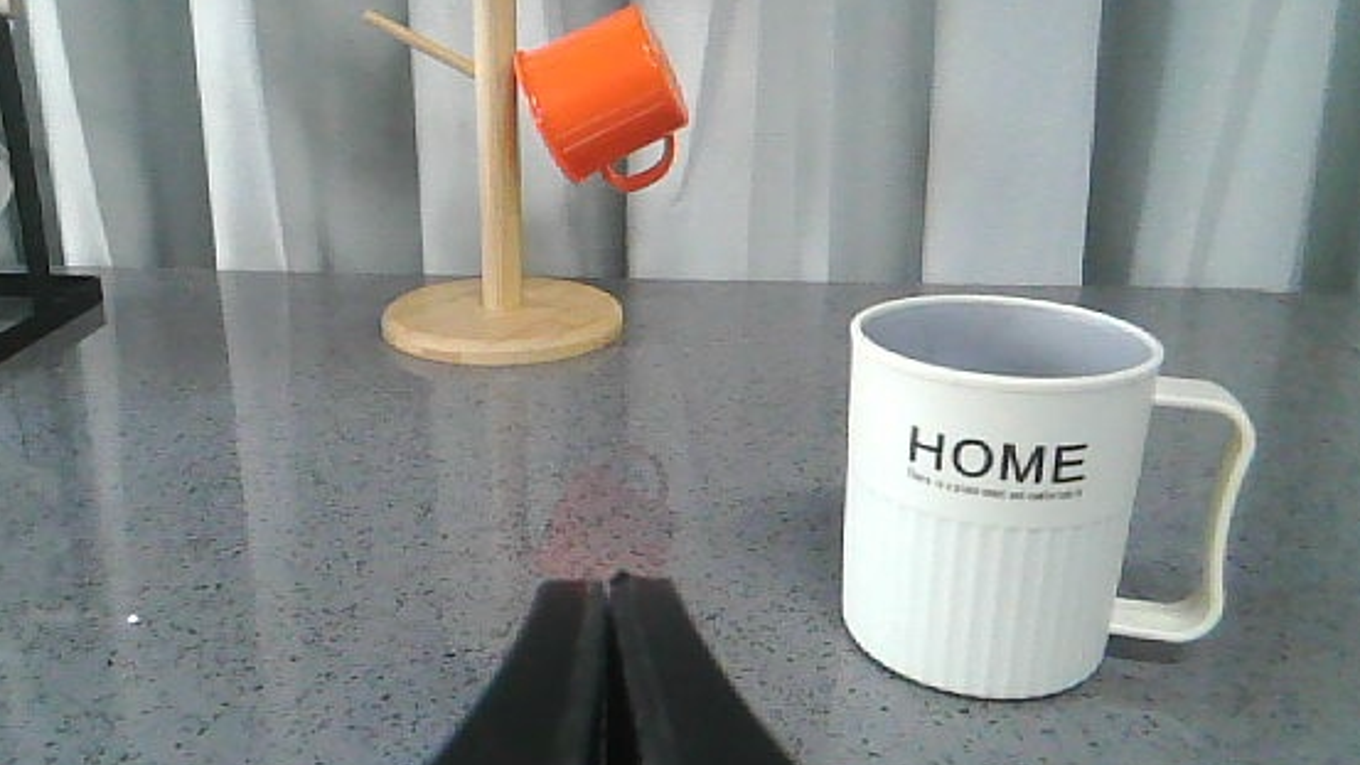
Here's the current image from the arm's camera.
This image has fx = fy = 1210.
**Question:** What's the camera depth reading for the cup at (999, 409), in centimetres?
**Answer:** 30.8 cm

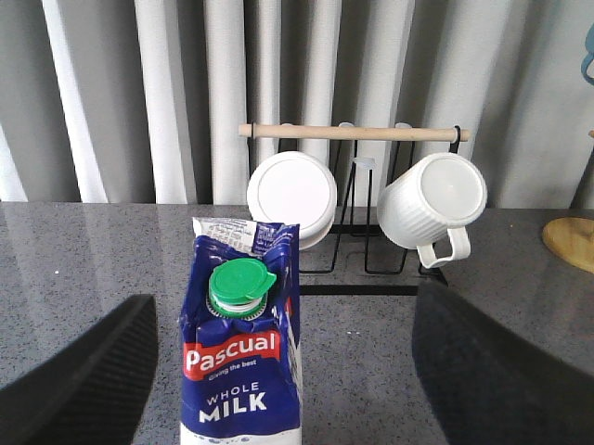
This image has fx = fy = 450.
**Question:** What's the camera depth reading for the cup at (428, 206), in centimetres?
**Answer:** 42.3 cm

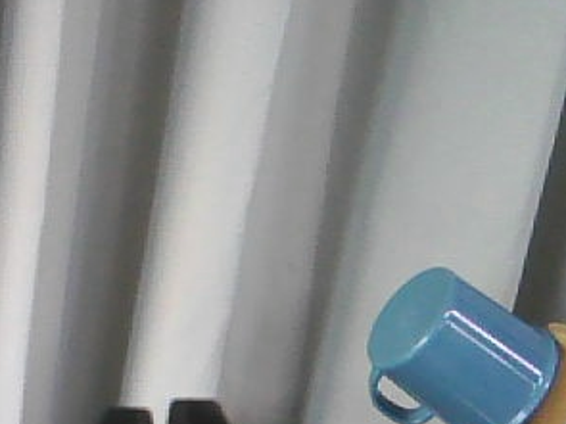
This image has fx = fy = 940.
**Question:** What's the camera depth reading for the cup at (476, 369), in centimetres?
**Answer:** 47.1 cm

